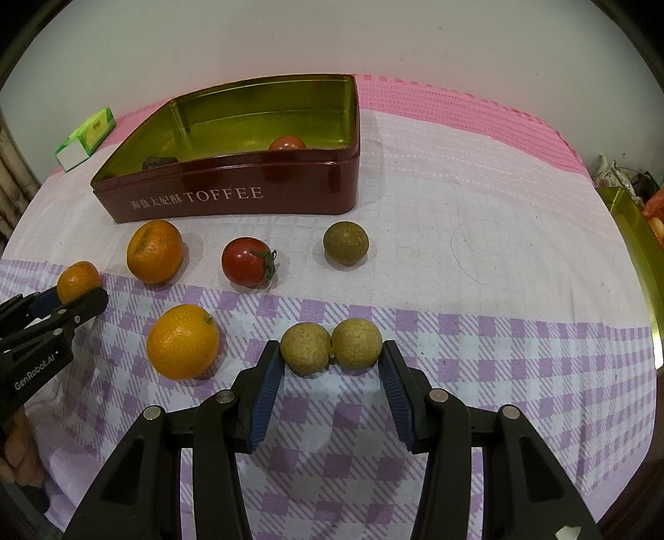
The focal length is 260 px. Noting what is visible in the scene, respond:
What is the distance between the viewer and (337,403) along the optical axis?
0.372ft

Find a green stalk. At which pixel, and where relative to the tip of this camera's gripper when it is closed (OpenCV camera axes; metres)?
(269, 262), offset (-0.033, -0.046, 0.003)

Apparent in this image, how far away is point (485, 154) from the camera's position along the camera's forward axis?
0.714ft

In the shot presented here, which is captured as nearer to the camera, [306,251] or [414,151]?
[306,251]

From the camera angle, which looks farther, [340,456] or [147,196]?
[147,196]

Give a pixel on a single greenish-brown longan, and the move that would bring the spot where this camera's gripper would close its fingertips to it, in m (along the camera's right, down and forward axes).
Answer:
(345, 242), offset (0.007, -0.057, 0.005)

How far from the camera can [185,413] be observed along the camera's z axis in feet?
0.225

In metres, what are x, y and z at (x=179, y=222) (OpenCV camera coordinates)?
(-0.117, -0.045, 0.171)

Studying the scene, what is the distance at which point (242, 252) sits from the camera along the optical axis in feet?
0.418

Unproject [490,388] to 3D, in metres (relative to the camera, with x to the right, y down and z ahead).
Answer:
(0.089, 0.059, 0.112)

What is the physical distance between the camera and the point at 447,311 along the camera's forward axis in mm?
135

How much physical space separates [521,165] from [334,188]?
0.809ft

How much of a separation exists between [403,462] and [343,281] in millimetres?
103

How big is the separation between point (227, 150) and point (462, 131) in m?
0.267

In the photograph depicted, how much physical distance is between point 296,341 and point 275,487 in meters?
0.076

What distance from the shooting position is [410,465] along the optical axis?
96 millimetres

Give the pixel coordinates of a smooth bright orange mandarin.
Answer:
[182,341]

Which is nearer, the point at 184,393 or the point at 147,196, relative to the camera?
the point at 184,393

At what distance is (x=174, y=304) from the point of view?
139 mm

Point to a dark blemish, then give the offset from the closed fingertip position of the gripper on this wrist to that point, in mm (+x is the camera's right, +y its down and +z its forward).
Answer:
(142, 242), offset (-116, -60, -5)

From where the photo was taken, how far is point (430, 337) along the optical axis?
0.128 meters
